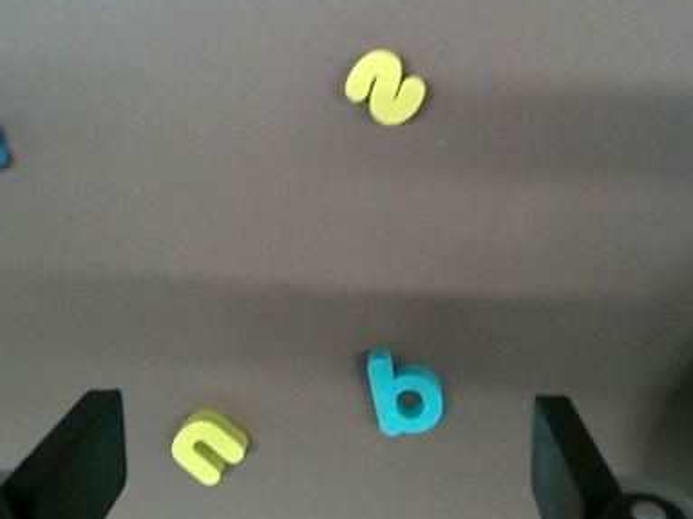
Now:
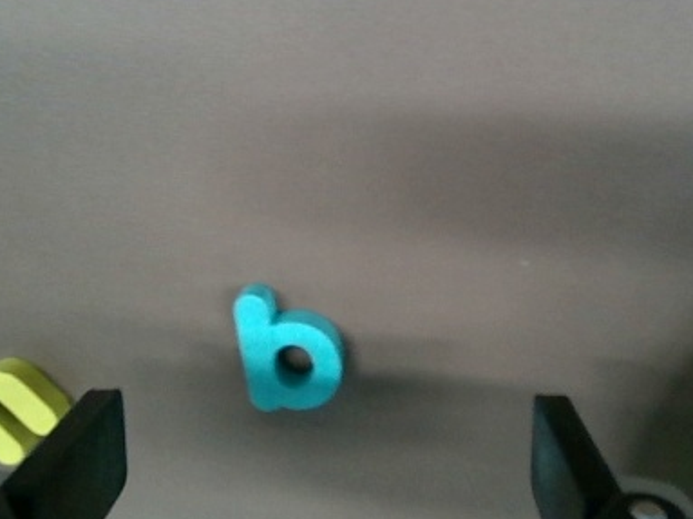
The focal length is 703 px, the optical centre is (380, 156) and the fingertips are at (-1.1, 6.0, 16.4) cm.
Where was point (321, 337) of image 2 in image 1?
[428, 383]
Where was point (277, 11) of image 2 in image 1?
[390, 172]
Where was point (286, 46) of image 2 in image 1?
[397, 193]
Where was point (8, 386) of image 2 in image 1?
[207, 430]
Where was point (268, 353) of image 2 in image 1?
[391, 396]
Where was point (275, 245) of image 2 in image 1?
[393, 322]
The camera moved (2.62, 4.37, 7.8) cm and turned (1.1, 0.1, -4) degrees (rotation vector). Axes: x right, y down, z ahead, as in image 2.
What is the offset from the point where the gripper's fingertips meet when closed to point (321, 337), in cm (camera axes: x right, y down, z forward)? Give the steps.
In image 1: (428, 383)
Lens distortion: small
Corrected for the turn = (428, 383) rotated by (-1.1, -0.1, 4) degrees = (411, 401)
Parallax in x = 411 - 321 = 90 px
Pixels from centre = 411 - 380 = 31 px
Depth = (focal length · move right - pixels from centre · move ahead) / parallax = (703 · 2.62 - 31 · 7.8) / 90 = (1841.86 - 241.8) / 90 = 1600.06 / 90 = 17.8 cm
Right of the camera = (x - centre x) · depth / focal length = (321 - 380) · 17.8 / 703 = -1.5 cm
Down from the camera = (y - centre y) · depth / focal length = (337 - 156) · 17.8 / 703 = 4.6 cm
From the fingertips = (right, down, depth) - fingertips = (-1.5, 4.6, 17.8) - (-1.1, 6.0, 16.4) = (-0.4, -1.4, 1.4) cm
Is that point where the fingertips would close? no
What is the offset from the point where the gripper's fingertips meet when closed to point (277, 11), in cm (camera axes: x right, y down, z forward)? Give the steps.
In image 1: (390, 172)
Lens distortion: small
Corrected for the turn = (390, 172) rotated by (-1.1, -0.1, 4) degrees = (387, 186)
Parallax in y = 186 - 11 = 175 px
Pixels from centre = 186 - 156 = 30 px
Depth = (focal length · move down - pixels from centre · move ahead) / parallax = (703 · 4.37 - 30 · 7.8) / 175 = (3072.11 - 234) / 175 = 2838.11 / 175 = 16.2 cm
Right of the camera = (x - centre x) · depth / focal length = (277 - 380) · 16.2 / 703 = -2.4 cm
Down from the camera = (y - centre y) · depth / focal length = (11 - 156) · 16.2 / 703 = -3.3 cm
From the fingertips = (right, down, depth) - fingertips = (-2.4, -3.3, 16.2) - (-1.1, 6.0, 16.4) = (-1.3, -9.3, -0.2) cm
Is that point where the fingertips would close? no
